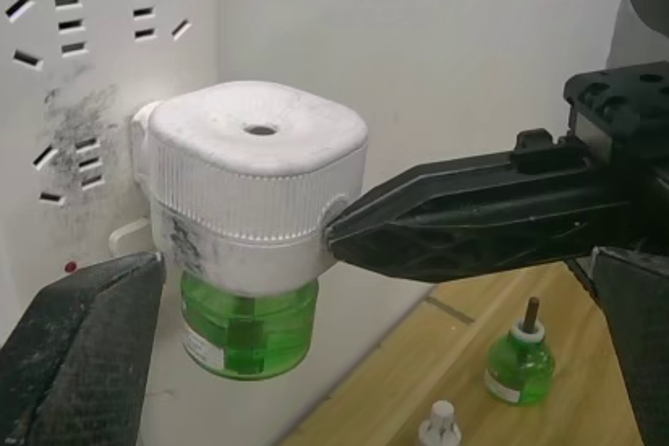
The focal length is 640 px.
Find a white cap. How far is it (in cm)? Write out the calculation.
Location: (438, 437)
Edges: (417, 433), (462, 438)
Apparent size = √((462 - 417)² + (438 - 433)²) = 45 px
Real size ≈ 2.7 cm
Depth = focal length × real size / apparent size = 640 × 2.7 / 45 = 38.4 cm
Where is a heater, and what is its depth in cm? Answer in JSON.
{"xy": [256, 185], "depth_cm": 15.4}
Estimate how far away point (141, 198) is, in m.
0.222
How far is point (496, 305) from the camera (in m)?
0.518
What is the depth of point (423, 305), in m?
0.524
